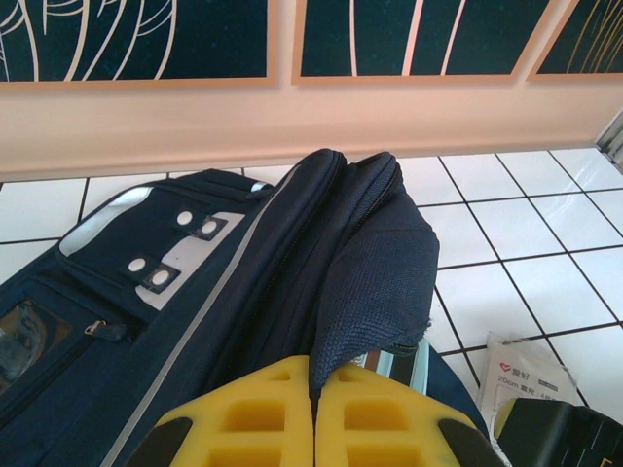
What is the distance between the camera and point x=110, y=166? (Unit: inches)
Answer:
20.5 inches.
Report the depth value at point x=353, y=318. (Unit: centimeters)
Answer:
8.2 centimeters.
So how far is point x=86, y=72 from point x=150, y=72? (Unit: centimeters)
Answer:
6.9 centimeters.
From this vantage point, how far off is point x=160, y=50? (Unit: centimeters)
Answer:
43.1 centimeters.
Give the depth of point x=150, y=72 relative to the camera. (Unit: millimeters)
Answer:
448 millimeters.
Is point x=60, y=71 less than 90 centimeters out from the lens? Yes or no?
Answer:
Yes.
